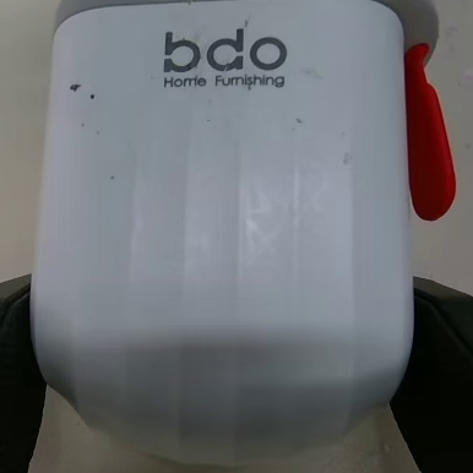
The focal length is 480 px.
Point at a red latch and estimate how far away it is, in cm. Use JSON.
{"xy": [430, 163], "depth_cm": 8.3}
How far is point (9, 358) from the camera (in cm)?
7.1
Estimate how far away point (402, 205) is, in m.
0.07
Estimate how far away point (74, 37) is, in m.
0.08
